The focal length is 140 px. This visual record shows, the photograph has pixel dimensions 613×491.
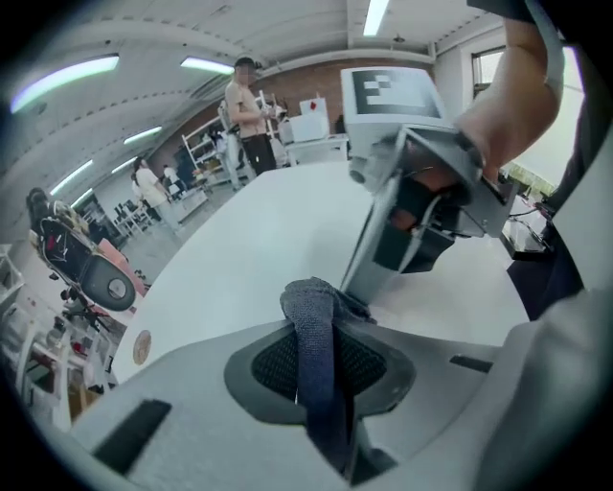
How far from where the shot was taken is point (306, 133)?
4.435 feet

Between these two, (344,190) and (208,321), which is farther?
(344,190)

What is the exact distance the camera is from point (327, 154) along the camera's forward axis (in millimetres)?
1622

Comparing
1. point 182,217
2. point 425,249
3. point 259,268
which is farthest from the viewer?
point 182,217

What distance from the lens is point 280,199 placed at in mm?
371

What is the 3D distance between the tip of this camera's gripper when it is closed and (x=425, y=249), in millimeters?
109

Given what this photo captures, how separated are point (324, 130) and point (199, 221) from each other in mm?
2811

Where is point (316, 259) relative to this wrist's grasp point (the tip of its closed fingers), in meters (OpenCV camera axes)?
(0.001, -0.033, 0.096)

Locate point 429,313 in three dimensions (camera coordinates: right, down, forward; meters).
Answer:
(0.127, 0.072, 0.119)

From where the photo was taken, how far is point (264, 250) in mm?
236

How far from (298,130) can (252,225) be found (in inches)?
62.33

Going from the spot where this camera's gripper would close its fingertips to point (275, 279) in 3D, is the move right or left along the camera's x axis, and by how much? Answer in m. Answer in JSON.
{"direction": "left", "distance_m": 0.055}

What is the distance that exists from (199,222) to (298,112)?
3.496 m

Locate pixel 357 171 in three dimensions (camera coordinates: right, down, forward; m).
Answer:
(0.045, -0.070, 0.123)

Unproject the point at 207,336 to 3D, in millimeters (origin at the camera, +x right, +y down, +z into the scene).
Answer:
(-126, 111, 138)

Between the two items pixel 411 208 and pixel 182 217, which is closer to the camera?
pixel 411 208

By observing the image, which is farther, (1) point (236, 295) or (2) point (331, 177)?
(2) point (331, 177)

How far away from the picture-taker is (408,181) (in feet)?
0.247

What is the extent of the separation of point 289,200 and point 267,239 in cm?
14.5

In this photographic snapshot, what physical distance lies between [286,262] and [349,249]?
9.3 cm

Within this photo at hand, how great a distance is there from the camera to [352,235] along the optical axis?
8.95 inches

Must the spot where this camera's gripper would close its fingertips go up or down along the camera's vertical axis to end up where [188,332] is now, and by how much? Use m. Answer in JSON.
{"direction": "down", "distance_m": 0.062}

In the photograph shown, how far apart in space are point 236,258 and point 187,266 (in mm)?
118

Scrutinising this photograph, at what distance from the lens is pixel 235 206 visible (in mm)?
396

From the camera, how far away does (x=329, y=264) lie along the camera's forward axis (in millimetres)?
195

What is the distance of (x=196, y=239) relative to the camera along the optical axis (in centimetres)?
30.0

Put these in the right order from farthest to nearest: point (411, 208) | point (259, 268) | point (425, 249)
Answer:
1. point (259, 268)
2. point (425, 249)
3. point (411, 208)
